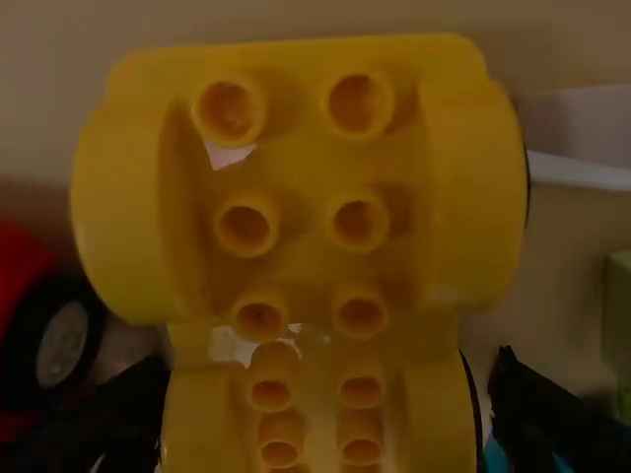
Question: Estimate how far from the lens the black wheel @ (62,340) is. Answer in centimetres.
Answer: 7.9 cm

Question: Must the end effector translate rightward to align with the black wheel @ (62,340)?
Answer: no

